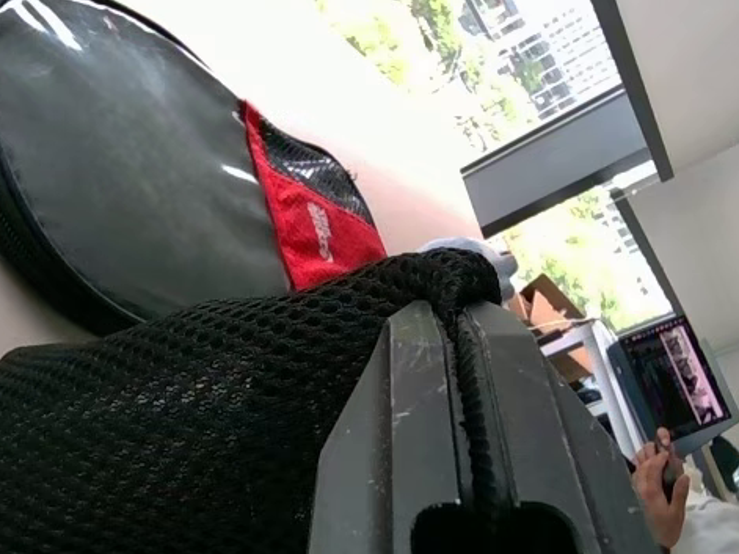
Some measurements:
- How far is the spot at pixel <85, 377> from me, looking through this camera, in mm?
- Approximately 112 millimetres
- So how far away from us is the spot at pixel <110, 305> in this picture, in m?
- Approximately 0.206 metres
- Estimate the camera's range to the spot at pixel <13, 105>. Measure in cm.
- Approximately 21.0 centimetres
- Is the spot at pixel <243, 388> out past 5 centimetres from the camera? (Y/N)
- Y
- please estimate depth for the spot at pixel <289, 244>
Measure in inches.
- Approximately 13.1 inches
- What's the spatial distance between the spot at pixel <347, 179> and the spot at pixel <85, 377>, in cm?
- Approximately 34.8 centimetres
